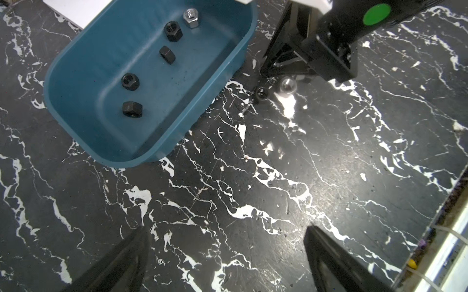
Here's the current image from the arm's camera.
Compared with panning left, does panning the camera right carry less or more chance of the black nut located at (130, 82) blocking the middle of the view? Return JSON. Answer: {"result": "less"}
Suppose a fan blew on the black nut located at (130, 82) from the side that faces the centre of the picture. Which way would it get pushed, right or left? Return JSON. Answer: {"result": "left"}
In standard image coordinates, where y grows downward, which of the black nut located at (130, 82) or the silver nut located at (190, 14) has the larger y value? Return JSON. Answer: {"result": "the black nut"}
